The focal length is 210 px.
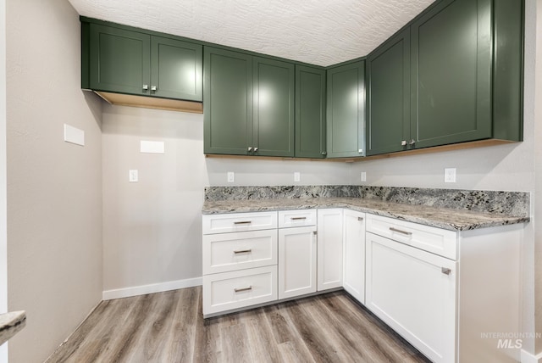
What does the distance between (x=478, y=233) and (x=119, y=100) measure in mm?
2817

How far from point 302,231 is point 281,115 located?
1181 mm

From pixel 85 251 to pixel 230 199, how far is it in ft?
4.16

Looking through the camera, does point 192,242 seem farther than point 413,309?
Yes

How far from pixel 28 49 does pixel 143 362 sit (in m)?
1.98

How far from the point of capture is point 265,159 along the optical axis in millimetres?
2369

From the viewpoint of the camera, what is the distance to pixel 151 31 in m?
1.77

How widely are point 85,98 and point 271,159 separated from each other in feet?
5.67

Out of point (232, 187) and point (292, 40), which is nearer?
point (292, 40)

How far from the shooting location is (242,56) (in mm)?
2023

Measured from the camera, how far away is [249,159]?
2328mm

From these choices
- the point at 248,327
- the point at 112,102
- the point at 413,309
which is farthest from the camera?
the point at 112,102

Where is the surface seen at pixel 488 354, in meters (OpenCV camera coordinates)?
(1.24, 0.99, 1.19)

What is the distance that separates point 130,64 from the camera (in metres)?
1.74

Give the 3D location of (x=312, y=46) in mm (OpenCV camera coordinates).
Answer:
(395, -1272, 1961)

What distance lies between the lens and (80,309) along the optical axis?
165cm

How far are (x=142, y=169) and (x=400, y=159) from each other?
2.59 metres

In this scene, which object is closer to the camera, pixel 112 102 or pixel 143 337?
pixel 143 337

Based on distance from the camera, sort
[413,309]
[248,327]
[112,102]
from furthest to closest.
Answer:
[112,102], [248,327], [413,309]

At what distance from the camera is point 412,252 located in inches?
52.8

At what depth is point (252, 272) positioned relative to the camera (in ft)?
5.74

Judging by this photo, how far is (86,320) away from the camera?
1693mm

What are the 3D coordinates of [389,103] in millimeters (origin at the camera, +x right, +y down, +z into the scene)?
(1079, -711, 1889)
